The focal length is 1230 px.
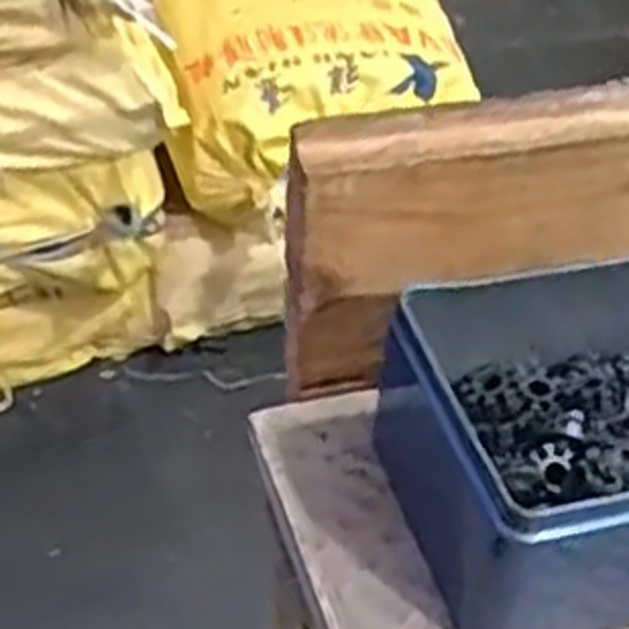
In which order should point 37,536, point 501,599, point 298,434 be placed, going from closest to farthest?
point 501,599
point 298,434
point 37,536

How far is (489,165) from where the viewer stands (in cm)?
37.9

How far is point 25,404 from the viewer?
58.84 inches

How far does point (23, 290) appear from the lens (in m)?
1.43

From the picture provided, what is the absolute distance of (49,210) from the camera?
1.36 meters

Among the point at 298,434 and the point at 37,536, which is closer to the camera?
the point at 298,434

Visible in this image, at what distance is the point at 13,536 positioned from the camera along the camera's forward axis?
1.30 m

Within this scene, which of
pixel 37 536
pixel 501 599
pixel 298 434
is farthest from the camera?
pixel 37 536

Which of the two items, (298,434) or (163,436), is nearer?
(298,434)

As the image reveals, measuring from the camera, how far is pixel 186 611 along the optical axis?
49.16 inches

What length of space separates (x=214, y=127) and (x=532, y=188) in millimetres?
1057

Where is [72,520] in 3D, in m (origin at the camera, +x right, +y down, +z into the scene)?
(-0.255, 0.218, 1.317)

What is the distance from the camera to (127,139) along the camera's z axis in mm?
1312

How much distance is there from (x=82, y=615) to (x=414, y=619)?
0.96m

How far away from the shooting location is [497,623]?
0.35 meters

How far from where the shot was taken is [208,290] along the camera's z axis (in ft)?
4.96

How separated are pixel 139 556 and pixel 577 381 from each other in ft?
3.16

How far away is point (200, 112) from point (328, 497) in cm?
110.0

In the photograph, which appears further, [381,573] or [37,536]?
[37,536]

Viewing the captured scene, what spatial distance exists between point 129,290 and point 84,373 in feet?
0.39

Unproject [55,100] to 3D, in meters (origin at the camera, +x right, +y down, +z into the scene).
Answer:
(-0.260, -0.215, 1.285)

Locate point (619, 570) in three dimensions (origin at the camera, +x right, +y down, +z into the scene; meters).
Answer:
(0.092, 0.077, 0.365)

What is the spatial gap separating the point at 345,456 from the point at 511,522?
10.3cm
